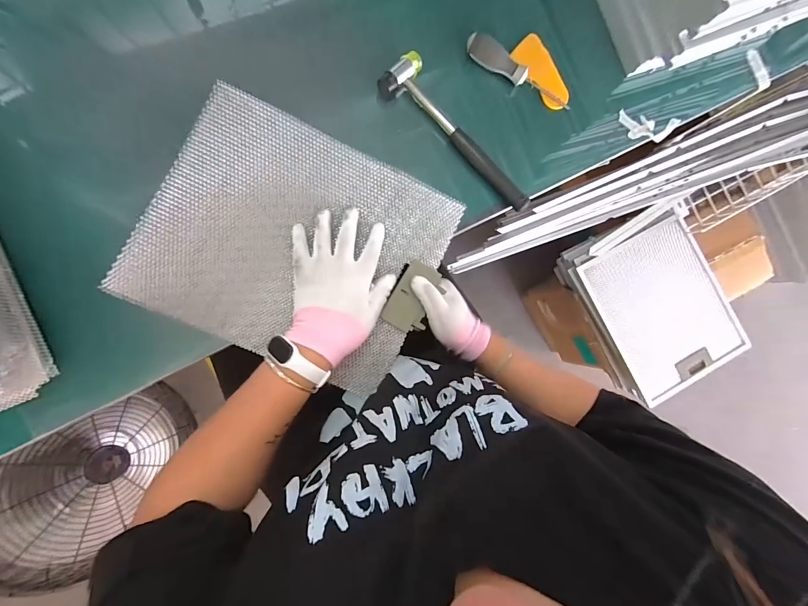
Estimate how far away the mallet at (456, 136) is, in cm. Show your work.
Opposite edges: (399, 57), (516, 210)
Actual span ≈ 24.8 cm
Span in the image = √((516 - 399)² + (210 - 57)²) = 193 px
Focal length ≈ 340 px
Depth = focal length · actual span / span in the image = 340 · 24.8 / 193 = 43.7 cm
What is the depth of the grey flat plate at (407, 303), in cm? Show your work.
Opposite edges: (429, 266), (398, 330)
Actual span ≈ 8.9 cm
Span in the image = √((429 - 398)² + (330 - 266)²) = 71 px
Depth = focal length · actual span / span in the image = 340 · 8.9 / 71 = 42.6 cm
